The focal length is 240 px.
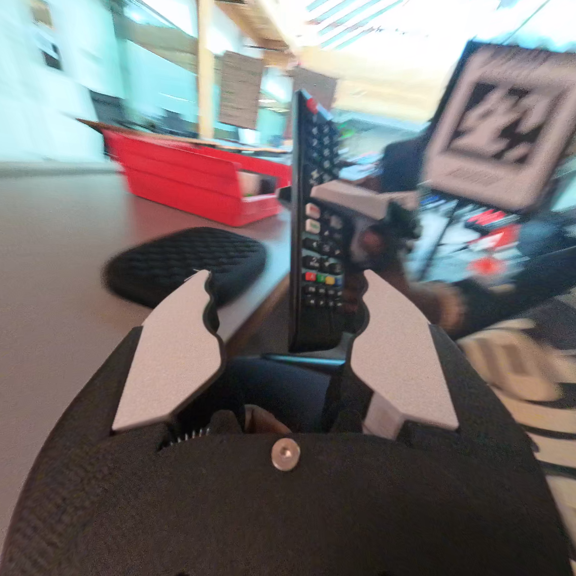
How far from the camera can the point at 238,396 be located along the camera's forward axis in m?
0.167

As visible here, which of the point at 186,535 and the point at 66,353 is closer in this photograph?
the point at 186,535

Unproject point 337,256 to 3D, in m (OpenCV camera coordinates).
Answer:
(0.033, -0.021, 0.160)

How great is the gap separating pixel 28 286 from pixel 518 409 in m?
0.383

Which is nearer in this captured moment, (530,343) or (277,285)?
(530,343)

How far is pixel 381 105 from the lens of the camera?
193.09 inches

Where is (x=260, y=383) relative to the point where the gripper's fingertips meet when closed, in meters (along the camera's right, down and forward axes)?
(-0.022, 0.087, 0.051)

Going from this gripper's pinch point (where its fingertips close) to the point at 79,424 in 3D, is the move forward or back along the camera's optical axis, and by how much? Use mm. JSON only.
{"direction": "back", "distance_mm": 85}

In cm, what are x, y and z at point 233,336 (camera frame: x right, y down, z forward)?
(-4.4, 3.9, 19.5)

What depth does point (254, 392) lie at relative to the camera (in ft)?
0.599

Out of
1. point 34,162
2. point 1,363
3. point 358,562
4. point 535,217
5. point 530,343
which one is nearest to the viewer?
point 358,562

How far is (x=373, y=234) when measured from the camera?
17.4 cm

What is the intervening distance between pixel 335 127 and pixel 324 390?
21.6 centimetres

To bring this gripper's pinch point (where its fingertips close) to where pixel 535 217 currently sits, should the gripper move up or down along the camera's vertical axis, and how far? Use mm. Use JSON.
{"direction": "up", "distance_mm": 120}

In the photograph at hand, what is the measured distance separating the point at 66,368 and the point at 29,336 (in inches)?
1.72

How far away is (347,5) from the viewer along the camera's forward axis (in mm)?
4450

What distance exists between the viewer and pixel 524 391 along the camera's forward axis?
171 millimetres

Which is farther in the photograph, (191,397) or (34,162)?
(34,162)

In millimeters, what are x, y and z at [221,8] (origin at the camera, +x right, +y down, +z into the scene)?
(-1352, -5717, 4938)

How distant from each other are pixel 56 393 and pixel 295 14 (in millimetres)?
7245

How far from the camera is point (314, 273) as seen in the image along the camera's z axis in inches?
5.60

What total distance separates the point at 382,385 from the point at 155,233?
0.362m

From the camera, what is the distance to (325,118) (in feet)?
0.546

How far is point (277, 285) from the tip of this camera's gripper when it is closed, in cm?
13.9

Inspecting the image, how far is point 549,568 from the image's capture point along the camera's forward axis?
39 millimetres

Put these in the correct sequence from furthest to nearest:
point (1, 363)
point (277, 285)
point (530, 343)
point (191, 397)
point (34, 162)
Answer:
1. point (34, 162)
2. point (277, 285)
3. point (530, 343)
4. point (1, 363)
5. point (191, 397)
